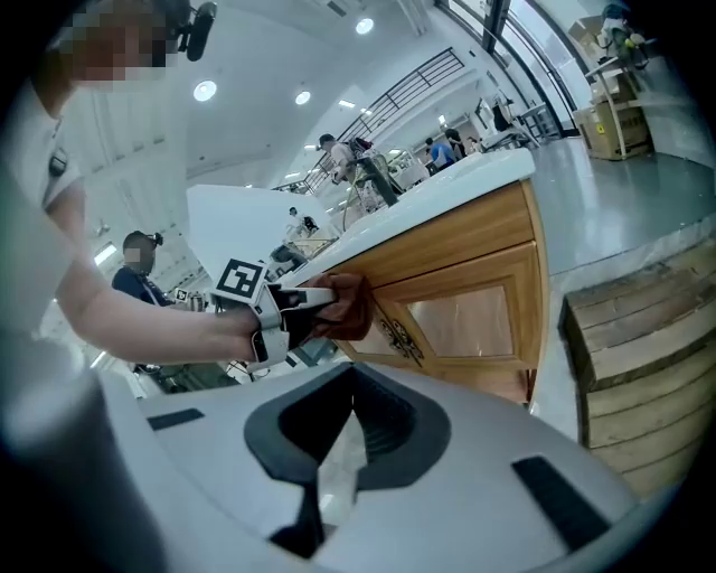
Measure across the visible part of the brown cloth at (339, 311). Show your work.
Physical span ≈ 12.0 cm
Edge pixels: (338, 274), (341, 339)
Span in the image = √((341 − 338)² + (339 − 274)²) = 65 px
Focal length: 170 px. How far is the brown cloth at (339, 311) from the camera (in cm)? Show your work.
Depth = focal length × physical span / span in the image = 170 × 12.0 / 65 = 31.4 cm
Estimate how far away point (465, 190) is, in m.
0.15
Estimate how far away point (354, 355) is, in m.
0.57
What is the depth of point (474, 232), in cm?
17.7
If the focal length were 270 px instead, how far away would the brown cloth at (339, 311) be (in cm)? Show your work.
Depth = focal length × physical span / span in the image = 270 × 12.0 / 65 = 49.8 cm
